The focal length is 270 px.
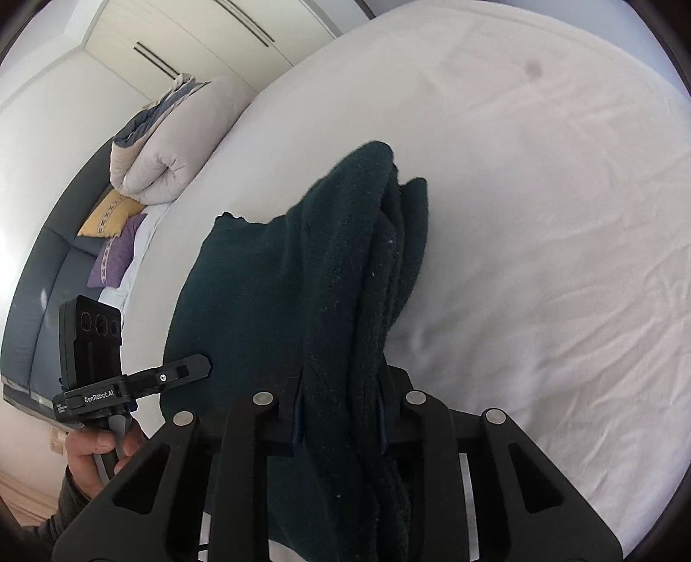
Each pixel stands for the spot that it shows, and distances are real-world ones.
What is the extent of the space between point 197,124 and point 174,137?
138 mm

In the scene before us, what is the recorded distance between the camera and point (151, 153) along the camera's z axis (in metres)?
0.94

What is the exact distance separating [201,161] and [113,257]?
772mm

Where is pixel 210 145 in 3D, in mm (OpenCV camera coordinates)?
(-662, -704, 1101)

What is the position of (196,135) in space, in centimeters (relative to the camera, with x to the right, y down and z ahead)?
(-71.2, -73.7, 102.9)

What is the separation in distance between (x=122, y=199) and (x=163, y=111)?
27.68 inches

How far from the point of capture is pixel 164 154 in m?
0.95

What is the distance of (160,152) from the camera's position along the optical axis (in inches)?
36.88

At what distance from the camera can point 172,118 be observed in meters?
0.96

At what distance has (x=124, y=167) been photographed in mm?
1036

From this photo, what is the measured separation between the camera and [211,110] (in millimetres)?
1071

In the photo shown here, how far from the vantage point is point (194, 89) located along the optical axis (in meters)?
1.04

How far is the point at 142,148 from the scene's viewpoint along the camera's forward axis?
971 millimetres

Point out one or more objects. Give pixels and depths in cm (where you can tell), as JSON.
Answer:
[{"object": "folded duvet", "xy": [169, 143], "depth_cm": 94.0}, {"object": "white bed sheet", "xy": [540, 216]}, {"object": "yellow pillow", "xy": [110, 214]}, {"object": "purple pillow", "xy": [112, 255], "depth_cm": 113.5}, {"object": "grey headboard", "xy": [39, 277]}]
